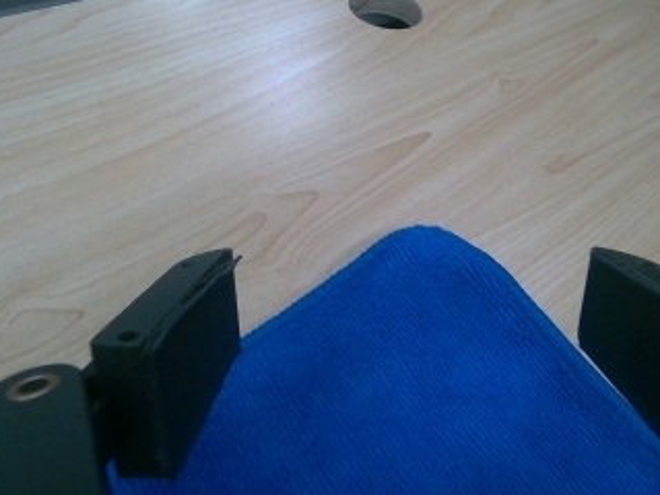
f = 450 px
If I'm looking through this camera, how far away is the table seen at 234,124? No need to be exact.
It's about 0.22 meters away.

Find the depth of the spot at pixel 588,38. No need to be exact.
It's 0.30 meters away.

What's the z-distance of the spot at pixel 347,421 from the camera? No need to be exact.
0.14 meters or so.

Estimate how far from the lens the spot at pixel 291,25 is. No need to be exact.
Estimated at 0.27 meters.

the depth at the spot at pixel 479,203? No need to be exact.
That's 0.20 meters.

How far from the spot at pixel 93,271 is the table seen at 234,124? No need to be exact.
I get 0.09 meters.

Need depth of the spot at pixel 153,275 from the camera. No need to be exact.
Looks like 0.17 meters.

Work out how far the spot at pixel 483,273 is from the camera's viewpoint. No need to be exact.
It's 0.16 meters away.

